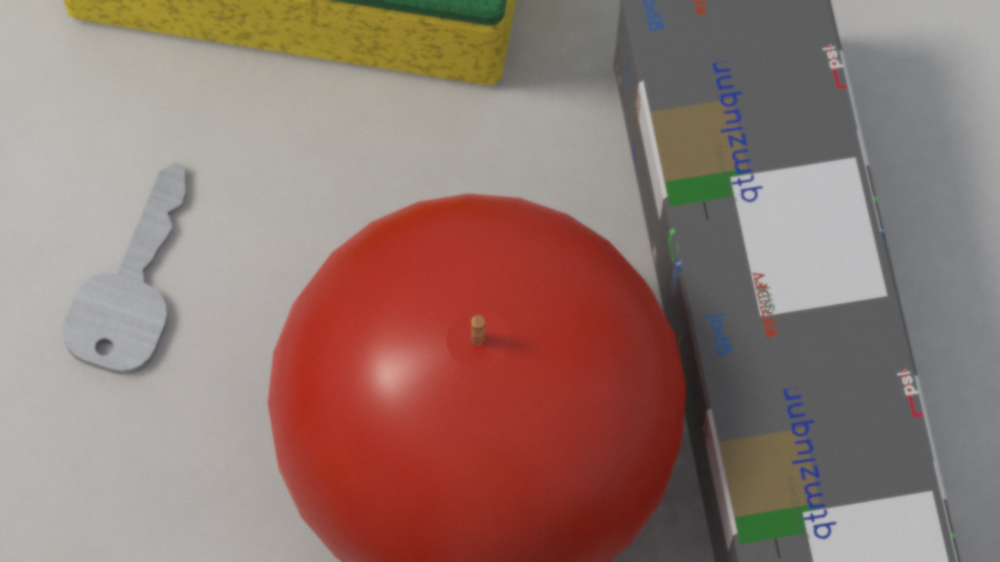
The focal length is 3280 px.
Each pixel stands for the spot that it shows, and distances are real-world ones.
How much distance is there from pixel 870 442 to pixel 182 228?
0.523 ft

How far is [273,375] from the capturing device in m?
0.651

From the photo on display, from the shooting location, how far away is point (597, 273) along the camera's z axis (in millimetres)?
638

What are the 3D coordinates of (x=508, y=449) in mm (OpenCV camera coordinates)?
(2, 32, 620)

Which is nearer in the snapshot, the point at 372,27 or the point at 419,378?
the point at 419,378

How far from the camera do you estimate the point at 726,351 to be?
2.179 feet

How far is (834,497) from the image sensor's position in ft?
2.145

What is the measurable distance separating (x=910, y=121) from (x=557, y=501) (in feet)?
0.485

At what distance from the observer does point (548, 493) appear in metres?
0.624

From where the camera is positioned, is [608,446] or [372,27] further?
[372,27]

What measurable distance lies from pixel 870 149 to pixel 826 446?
0.090 m

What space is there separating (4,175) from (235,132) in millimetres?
51

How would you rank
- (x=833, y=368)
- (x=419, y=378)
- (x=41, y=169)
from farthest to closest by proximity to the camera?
(x=41, y=169) → (x=833, y=368) → (x=419, y=378)

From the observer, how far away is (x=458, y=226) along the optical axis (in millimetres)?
638

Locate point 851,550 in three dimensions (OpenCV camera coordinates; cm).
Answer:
(7.0, 5.3, 65.0)

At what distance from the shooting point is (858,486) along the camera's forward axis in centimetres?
65.5

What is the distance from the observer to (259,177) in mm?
717

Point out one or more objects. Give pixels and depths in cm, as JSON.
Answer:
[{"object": "key", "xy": [126, 292], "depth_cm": 70.4}]
